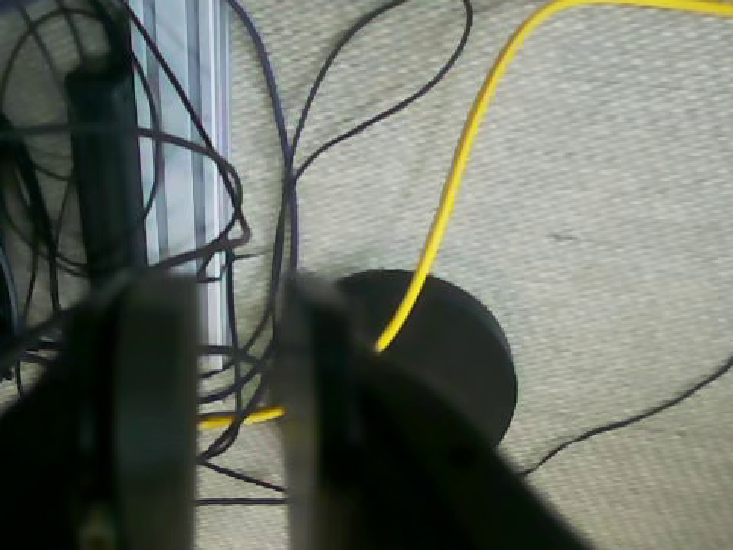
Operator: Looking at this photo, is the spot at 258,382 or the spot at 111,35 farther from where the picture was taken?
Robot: The farther one is the spot at 258,382.
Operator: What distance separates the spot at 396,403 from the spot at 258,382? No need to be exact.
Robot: Straight line: 659 mm.
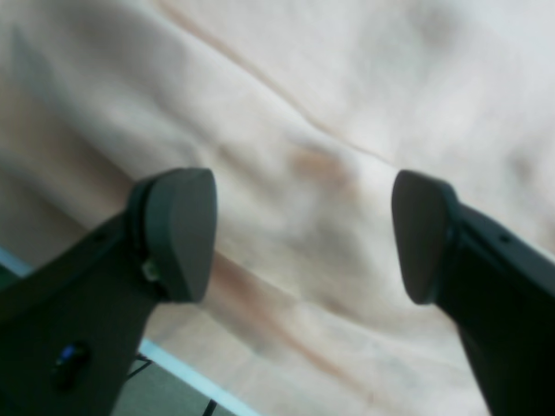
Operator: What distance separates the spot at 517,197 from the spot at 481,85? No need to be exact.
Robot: Straight line: 56 mm.
